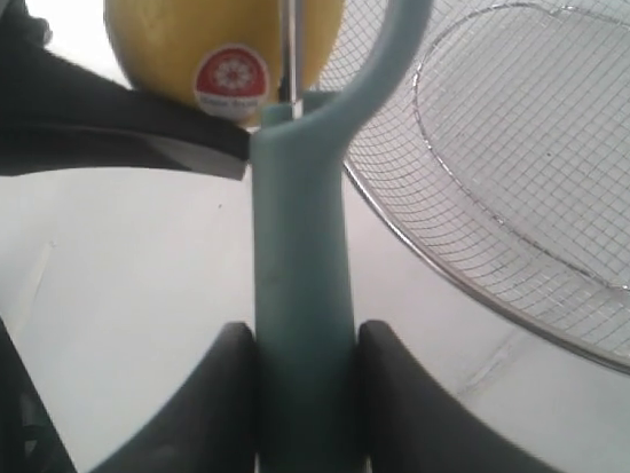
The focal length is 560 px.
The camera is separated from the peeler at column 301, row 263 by 10.5 cm.
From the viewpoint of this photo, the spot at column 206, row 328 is 35.6 cm away.
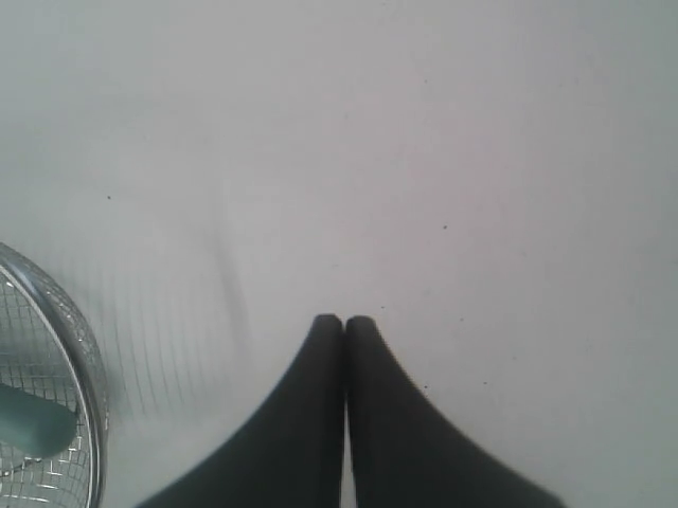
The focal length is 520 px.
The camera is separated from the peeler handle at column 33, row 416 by 23.3 cm.
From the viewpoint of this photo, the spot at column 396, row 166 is 23.1 cm away.
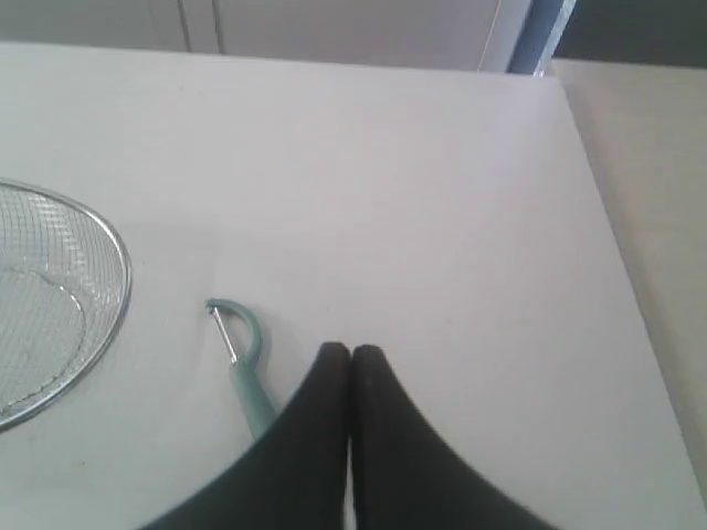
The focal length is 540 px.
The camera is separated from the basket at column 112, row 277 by 41.1 cm.
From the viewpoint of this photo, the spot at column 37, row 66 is 60.7 cm away.
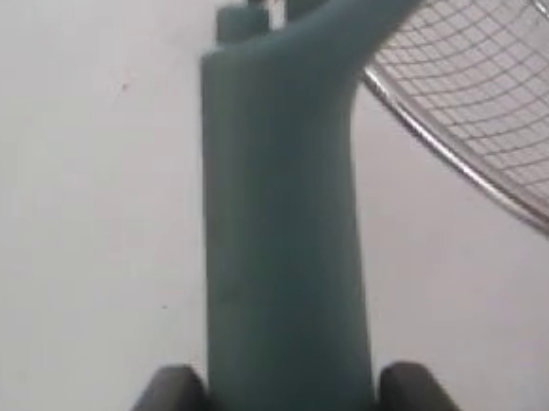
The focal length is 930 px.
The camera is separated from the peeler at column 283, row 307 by 10.4 cm.
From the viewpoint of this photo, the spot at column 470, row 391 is 26.6 cm away.
